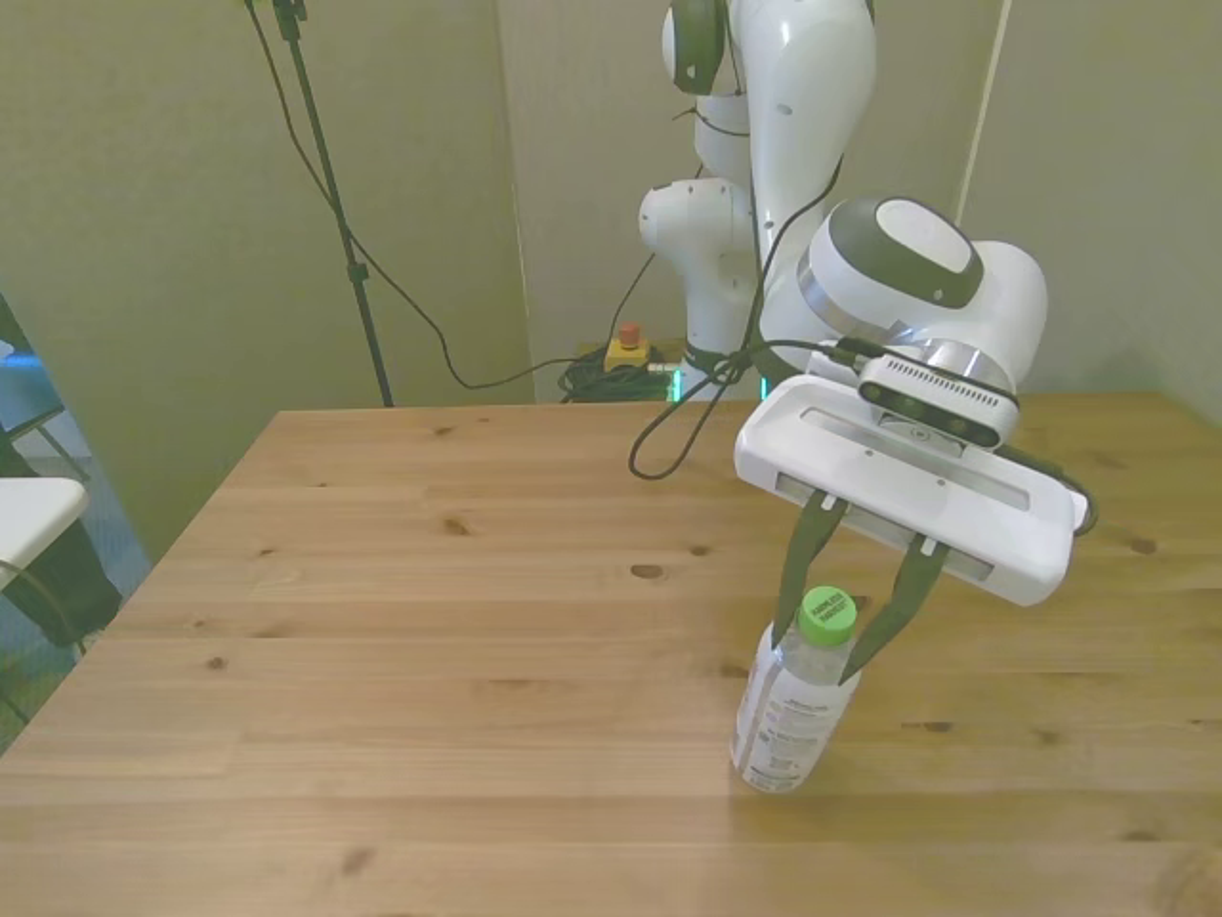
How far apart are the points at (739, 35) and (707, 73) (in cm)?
4.8
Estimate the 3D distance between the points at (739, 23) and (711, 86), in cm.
7.2
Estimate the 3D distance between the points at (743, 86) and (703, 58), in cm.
5.9
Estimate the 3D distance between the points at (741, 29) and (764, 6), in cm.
9.4
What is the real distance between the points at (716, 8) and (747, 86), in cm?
8.6
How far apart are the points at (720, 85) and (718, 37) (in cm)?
5.9
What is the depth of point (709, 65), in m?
0.752
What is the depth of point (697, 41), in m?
0.738
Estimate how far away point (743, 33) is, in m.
0.721
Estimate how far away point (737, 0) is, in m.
0.714
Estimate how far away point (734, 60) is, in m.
0.749
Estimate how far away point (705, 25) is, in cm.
72.7
